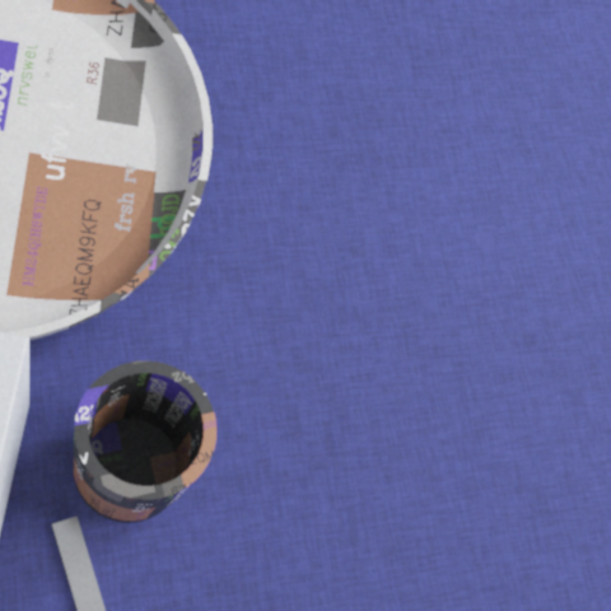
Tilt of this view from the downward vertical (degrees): 25 degrees
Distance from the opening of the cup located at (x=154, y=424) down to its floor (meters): 0.055 meters
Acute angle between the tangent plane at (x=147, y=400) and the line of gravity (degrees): 2 degrees
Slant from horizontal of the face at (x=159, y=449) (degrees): 0 degrees
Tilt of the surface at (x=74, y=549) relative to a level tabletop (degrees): 0 degrees
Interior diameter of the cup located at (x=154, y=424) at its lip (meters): 0.037 meters
